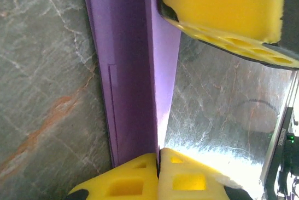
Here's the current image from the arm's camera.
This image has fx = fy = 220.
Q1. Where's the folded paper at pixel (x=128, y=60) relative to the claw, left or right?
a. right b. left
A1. b

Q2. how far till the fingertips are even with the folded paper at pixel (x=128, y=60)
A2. 1.5 cm

